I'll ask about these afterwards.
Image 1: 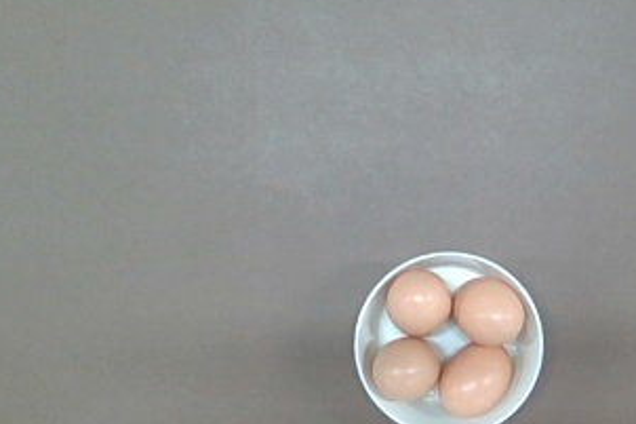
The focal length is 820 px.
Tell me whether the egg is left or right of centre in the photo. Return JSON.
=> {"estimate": "right"}
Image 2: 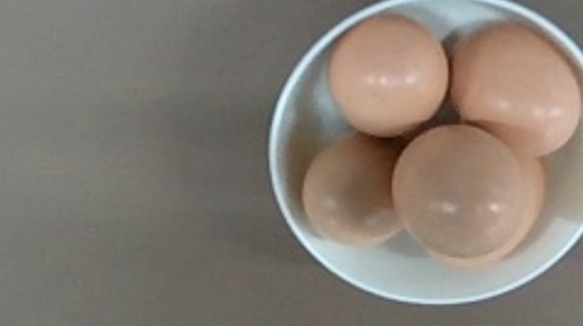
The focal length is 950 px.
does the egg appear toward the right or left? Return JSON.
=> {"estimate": "right"}
